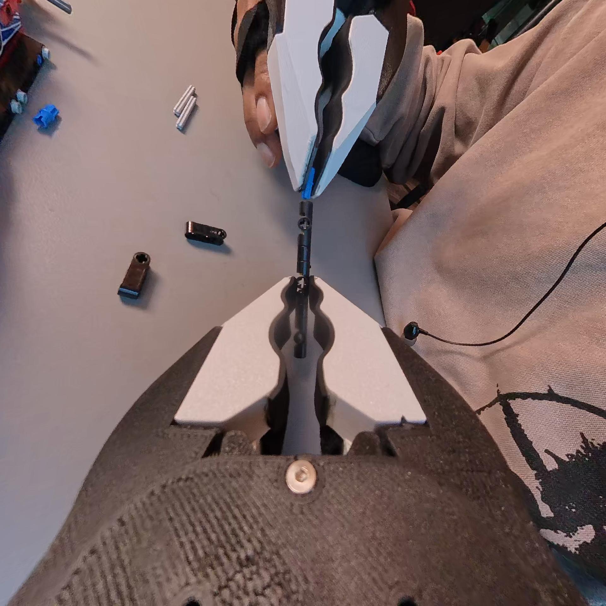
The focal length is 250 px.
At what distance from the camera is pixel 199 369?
7.8 cm

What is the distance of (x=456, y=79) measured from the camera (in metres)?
0.279

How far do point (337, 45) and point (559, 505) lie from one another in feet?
0.936

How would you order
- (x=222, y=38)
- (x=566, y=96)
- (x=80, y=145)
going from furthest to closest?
(x=222, y=38) > (x=566, y=96) > (x=80, y=145)

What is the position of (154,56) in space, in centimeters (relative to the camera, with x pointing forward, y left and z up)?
(19.3, 11.3, 18.7)

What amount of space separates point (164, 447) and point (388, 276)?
0.218 m

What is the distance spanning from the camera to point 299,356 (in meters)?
0.144

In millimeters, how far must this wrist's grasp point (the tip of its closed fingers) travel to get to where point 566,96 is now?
236

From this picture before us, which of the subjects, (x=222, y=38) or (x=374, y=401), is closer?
(x=374, y=401)

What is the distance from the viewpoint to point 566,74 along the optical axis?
0.608 ft

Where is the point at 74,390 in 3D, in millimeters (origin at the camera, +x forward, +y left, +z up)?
(99, 89, -34)

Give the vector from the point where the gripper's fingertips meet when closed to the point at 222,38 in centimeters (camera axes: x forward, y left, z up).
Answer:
(10.4, 8.1, 25.3)

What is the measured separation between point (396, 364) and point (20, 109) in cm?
20.6

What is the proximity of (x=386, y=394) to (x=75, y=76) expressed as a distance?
0.238 metres

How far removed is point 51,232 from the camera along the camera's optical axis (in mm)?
114

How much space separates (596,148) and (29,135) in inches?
12.73

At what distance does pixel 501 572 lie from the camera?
0.039m

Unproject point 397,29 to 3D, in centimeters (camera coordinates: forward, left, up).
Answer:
(14.7, -5.4, 15.8)

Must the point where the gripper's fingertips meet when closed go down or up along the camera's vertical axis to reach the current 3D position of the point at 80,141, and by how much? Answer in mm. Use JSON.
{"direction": "up", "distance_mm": 73}

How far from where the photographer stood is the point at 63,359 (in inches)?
3.96

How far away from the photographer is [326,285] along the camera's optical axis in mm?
120

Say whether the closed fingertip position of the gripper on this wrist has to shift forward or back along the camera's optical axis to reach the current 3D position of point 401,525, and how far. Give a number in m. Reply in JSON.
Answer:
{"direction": "back", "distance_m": 0.109}

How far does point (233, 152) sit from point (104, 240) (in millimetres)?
124

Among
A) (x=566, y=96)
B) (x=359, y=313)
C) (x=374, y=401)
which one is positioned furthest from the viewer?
(x=566, y=96)

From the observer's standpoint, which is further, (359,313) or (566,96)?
(566,96)

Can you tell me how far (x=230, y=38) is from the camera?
0.264m

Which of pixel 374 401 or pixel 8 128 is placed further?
pixel 8 128
